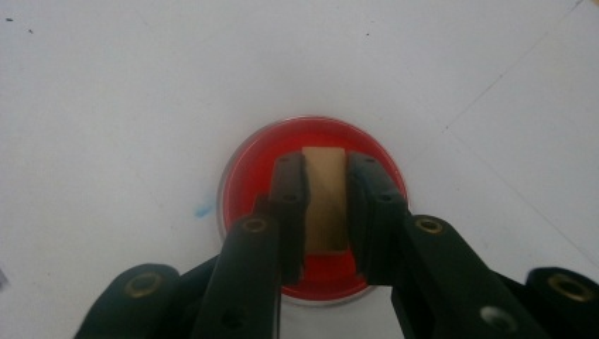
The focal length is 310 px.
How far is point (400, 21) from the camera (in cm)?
18.1
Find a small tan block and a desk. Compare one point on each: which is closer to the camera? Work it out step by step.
Small tan block: pixel (325, 198), depth ≈ 9.9 cm
Desk: pixel (106, 106), depth ≈ 14.6 cm
Comparison: 9.9 < 14.6
Closer to the camera: small tan block
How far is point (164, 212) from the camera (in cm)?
13.3
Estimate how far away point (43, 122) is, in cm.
14.0
